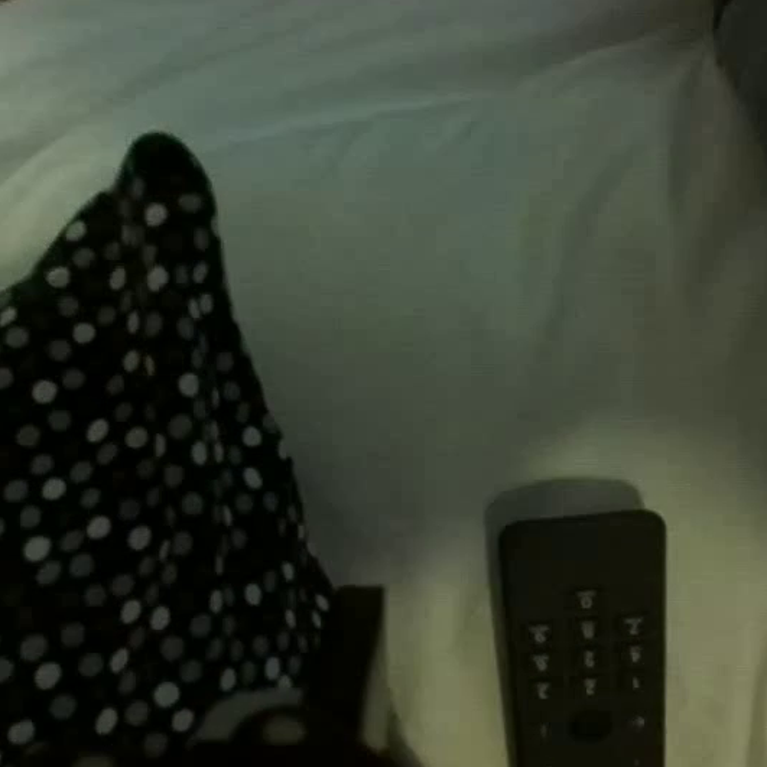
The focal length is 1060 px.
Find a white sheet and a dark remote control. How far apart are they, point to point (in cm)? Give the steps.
White sheet: pixel (539, 309), depth ~ 30.3 cm
Dark remote control: pixel (578, 562), depth ~ 30.8 cm
Offset in the image plane ~ 7.4 cm
Depth offset = 30.8 - 30.3 = 0.5 cm
Straight-line distance = sqrt(offset in the image plane**2 + depth offset**2) = sqrt(7.4**2 + 0.5**2) = 7.4 cm
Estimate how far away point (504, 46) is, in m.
0.312
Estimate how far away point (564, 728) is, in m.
0.324
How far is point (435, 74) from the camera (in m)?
0.312
